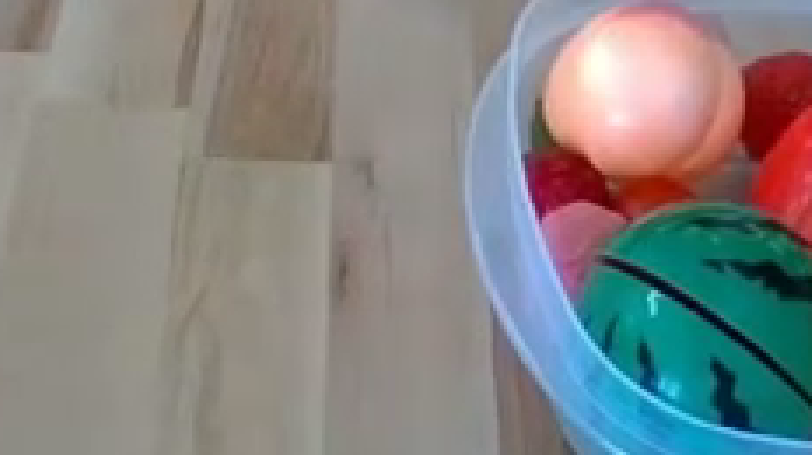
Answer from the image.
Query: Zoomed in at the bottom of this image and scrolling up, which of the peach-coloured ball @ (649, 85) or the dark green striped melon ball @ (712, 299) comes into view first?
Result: the dark green striped melon ball
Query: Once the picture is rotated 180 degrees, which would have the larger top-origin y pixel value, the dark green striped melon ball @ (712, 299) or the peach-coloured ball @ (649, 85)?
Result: the peach-coloured ball
